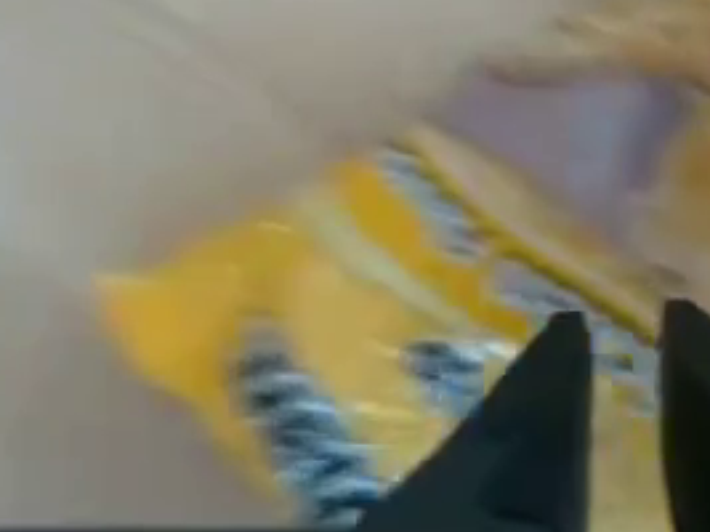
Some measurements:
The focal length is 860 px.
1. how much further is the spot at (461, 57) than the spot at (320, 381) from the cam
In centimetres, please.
3.5 cm
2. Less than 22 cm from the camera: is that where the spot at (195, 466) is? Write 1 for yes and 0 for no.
1
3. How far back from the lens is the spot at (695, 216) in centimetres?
11.1 cm
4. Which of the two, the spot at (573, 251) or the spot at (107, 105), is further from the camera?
the spot at (107, 105)
